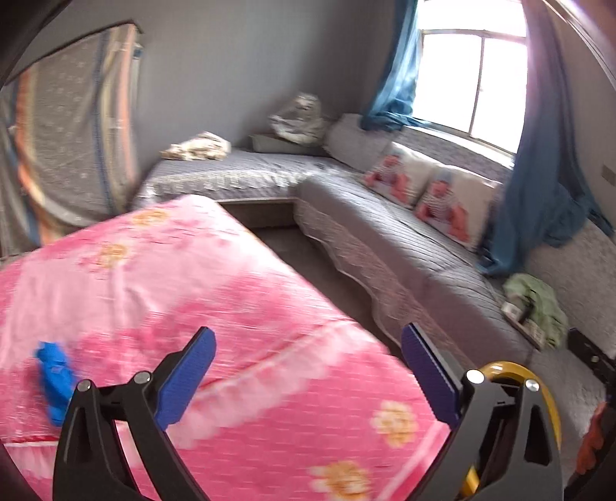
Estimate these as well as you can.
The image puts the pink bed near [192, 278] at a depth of 12.2 in.
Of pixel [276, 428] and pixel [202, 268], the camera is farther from pixel [202, 268].
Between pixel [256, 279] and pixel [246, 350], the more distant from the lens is pixel [256, 279].
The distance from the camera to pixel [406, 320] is 29.3 in.
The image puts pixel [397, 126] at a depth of 58.6 in.
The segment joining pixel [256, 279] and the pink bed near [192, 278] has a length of 3.7 in.
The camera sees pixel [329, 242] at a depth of 44.8 in.
